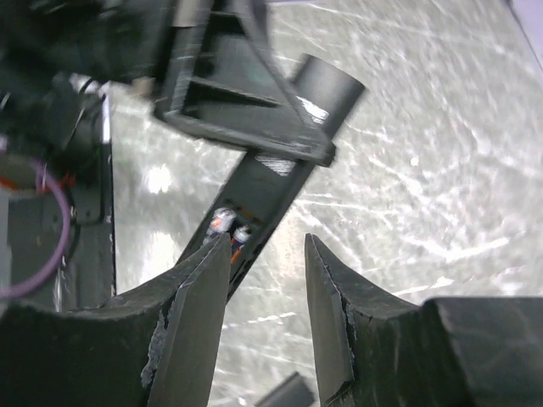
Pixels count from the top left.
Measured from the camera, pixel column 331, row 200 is 0.470 m away.
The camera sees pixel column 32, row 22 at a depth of 0.190 m.
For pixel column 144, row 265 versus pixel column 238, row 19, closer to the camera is pixel column 238, row 19.
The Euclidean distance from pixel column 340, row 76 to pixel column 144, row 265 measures 0.352 m.
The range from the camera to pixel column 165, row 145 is 0.477 m.
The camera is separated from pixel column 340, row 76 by 0.173 m.
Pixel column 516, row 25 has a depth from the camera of 0.611 m.
